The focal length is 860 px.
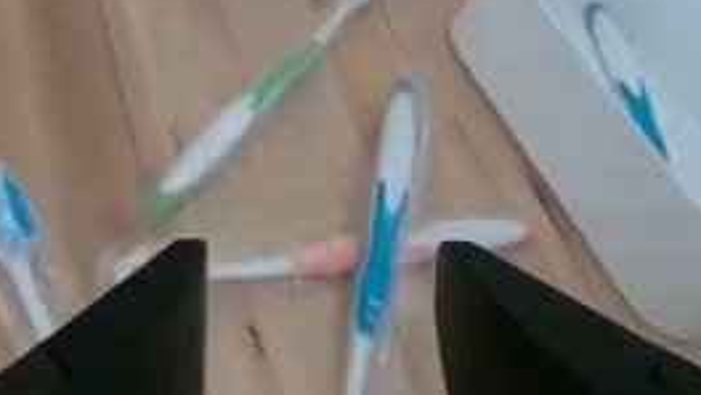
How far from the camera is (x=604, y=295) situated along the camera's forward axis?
37.1 centimetres

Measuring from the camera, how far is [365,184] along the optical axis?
1.128ft

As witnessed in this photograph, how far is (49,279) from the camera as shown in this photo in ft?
0.862

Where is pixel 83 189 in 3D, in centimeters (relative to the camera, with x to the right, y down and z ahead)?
(-9.1, -0.3, 28.5)

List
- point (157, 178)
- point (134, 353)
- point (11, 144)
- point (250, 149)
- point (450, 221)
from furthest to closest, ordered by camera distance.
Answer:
1. point (450, 221)
2. point (250, 149)
3. point (157, 178)
4. point (11, 144)
5. point (134, 353)

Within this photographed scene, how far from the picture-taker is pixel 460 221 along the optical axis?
354 millimetres

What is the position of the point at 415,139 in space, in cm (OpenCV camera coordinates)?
(2.5, -2.4, 34.8)

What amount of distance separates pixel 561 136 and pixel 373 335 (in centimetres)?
13.0

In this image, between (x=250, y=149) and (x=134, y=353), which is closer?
(x=134, y=353)

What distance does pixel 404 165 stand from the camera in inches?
13.19

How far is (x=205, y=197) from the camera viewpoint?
0.306m

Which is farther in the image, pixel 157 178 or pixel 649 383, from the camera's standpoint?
pixel 157 178

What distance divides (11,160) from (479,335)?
8.87 inches

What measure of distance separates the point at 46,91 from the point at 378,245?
0.431 ft

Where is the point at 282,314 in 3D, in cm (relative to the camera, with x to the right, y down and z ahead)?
(-2.4, 3.9, 29.5)

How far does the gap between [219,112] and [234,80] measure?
20mm

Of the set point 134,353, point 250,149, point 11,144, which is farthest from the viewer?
point 250,149

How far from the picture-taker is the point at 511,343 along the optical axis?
0.086m

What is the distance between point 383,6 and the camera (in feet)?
1.340

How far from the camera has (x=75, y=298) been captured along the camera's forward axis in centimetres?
26.4

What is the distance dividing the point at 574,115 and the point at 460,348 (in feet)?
0.919

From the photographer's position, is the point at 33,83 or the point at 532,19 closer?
the point at 33,83

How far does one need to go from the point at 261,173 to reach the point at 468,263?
0.748 feet
